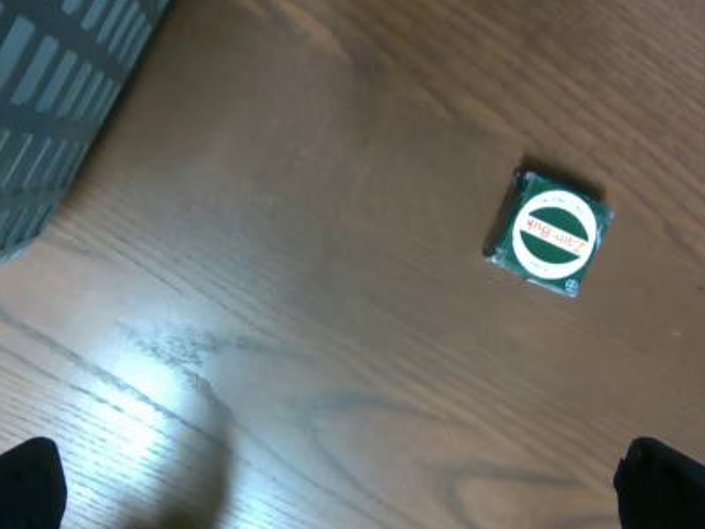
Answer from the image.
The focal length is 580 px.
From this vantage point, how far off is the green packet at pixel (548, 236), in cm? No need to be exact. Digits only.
37

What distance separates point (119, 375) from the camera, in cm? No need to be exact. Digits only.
37

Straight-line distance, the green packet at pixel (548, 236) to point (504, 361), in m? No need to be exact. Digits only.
0.09

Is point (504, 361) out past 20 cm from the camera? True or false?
True

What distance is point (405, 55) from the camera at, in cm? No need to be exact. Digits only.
37

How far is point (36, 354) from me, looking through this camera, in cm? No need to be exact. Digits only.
36

